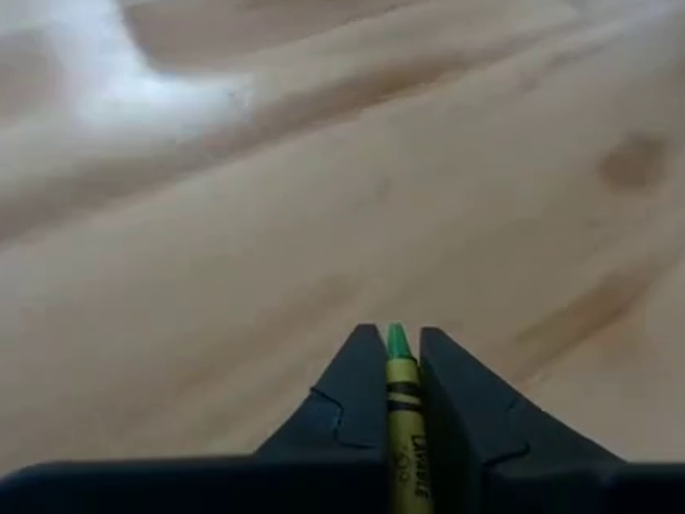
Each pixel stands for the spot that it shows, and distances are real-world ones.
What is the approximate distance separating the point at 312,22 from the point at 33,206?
0.116 meters

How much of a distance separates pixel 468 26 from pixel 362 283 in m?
0.128

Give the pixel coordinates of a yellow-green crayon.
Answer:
(403, 433)

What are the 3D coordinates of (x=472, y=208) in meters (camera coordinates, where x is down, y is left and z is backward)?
(-0.014, -0.038, -0.155)

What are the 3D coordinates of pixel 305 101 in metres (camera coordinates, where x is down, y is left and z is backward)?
(-0.050, 0.012, -0.172)

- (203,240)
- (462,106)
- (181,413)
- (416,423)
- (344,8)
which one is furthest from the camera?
(344,8)

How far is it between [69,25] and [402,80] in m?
0.113

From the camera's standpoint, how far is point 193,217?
14.2 centimetres

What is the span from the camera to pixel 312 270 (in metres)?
0.137

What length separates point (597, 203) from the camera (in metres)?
0.162

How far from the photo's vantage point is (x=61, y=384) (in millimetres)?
114

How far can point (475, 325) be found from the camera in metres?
0.133

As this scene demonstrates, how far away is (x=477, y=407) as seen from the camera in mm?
71

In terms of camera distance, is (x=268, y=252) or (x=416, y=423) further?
(x=268, y=252)

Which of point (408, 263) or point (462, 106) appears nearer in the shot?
point (408, 263)

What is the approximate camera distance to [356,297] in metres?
0.134

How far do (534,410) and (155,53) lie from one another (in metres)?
0.164

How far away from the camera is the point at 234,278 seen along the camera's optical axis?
0.436ft
